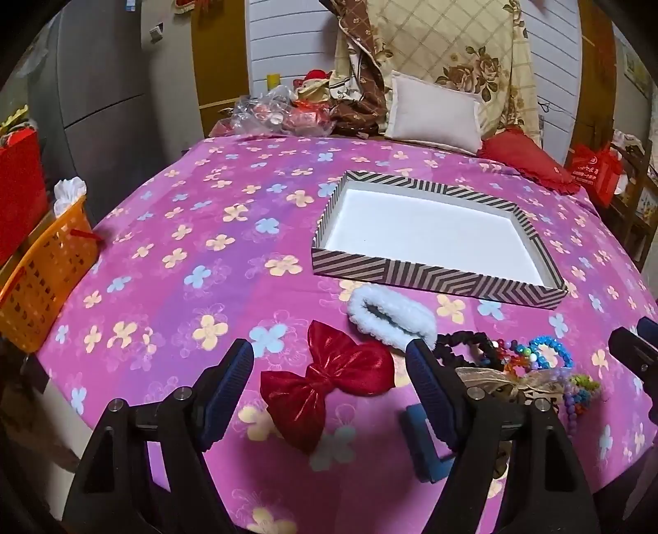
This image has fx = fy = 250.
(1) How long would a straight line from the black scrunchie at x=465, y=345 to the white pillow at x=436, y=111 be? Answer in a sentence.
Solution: The white pillow at x=436, y=111 lies at a distance from the black scrunchie at x=465, y=345 of about 97.3 cm.
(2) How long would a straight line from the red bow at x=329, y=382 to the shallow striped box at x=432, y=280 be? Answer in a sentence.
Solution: The shallow striped box at x=432, y=280 lies at a distance from the red bow at x=329, y=382 of about 14.9 cm.
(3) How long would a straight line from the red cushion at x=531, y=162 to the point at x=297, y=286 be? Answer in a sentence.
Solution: The point at x=297, y=286 lies at a distance from the red cushion at x=531, y=162 of about 88.7 cm.
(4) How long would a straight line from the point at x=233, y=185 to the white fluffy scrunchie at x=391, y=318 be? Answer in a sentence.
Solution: The white fluffy scrunchie at x=391, y=318 lies at a distance from the point at x=233, y=185 of about 43.2 cm.
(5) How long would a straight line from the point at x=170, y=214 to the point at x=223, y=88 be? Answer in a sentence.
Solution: The point at x=223, y=88 lies at a distance from the point at x=170, y=214 of about 107.9 cm.
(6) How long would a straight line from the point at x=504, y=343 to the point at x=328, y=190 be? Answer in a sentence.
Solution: The point at x=328, y=190 lies at a distance from the point at x=504, y=343 of about 35.8 cm.
